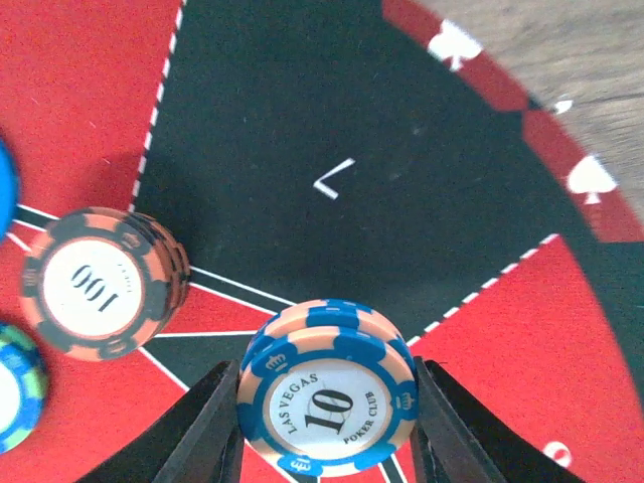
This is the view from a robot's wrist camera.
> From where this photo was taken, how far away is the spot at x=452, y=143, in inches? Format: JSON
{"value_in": 4.8}
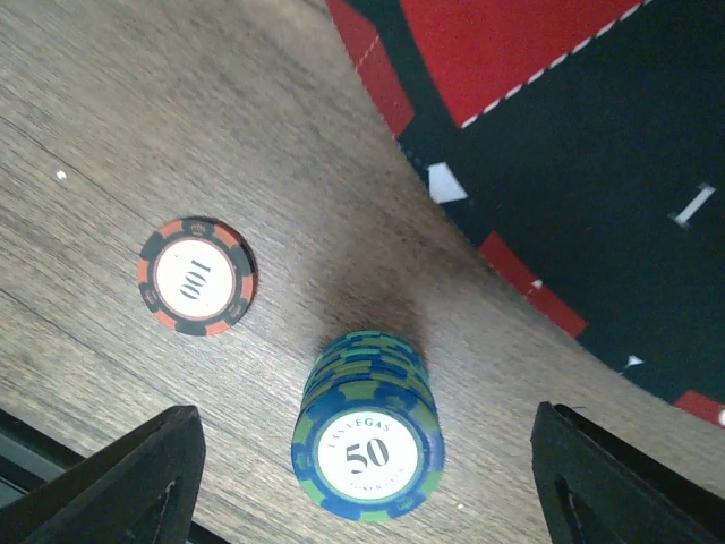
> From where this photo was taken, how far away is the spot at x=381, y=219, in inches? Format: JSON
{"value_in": 5.6}
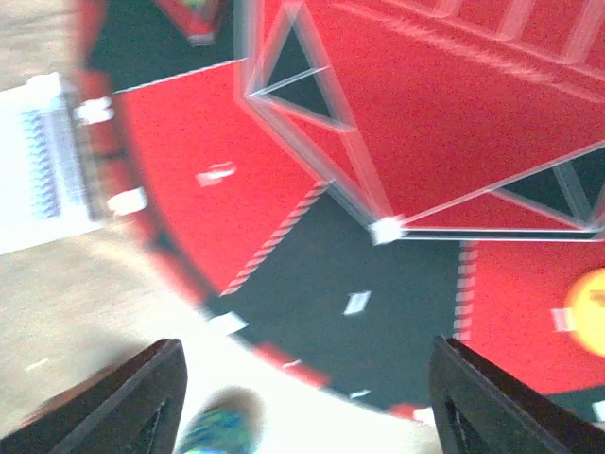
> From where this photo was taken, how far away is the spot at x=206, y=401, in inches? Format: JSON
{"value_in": 8.6}
